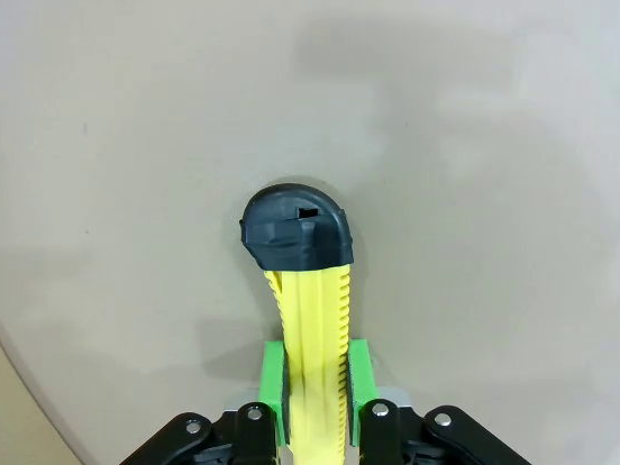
Question: How much distance separates the camera from the surface at [450, 326]?
Answer: 15.3 cm

Question: Range to the surface at [473, 375]?
Answer: 15.8 cm

Question: What's the range from the camera to the surface at [400, 408]?
Answer: 10.5 cm

Question: Tell me how far it is between the surface at [473, 375] and the surface at [450, 326].
Answer: 2.8 cm

